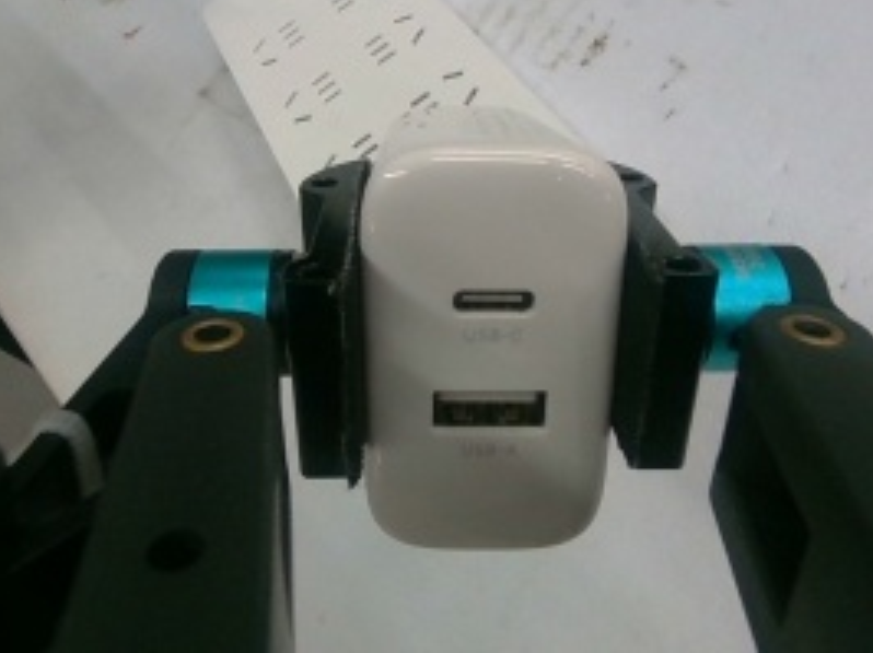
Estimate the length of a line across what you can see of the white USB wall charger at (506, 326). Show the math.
Real size: about 3.1 cm
Endpoints: (365, 326), (615, 326)
Size in pixels = 615 - 365 = 250 px
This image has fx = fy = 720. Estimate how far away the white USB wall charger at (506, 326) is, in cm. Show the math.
Depth = focal length * real size / size in pixels = 720 * 3.1 / 250 = 8.9 cm
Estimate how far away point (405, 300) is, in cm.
8.8
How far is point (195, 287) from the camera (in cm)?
8.7
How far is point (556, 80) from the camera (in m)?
0.27
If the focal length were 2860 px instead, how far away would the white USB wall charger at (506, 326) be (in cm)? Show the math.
Depth = focal length * real size / size in pixels = 2860 * 3.1 / 250 = 35.5 cm
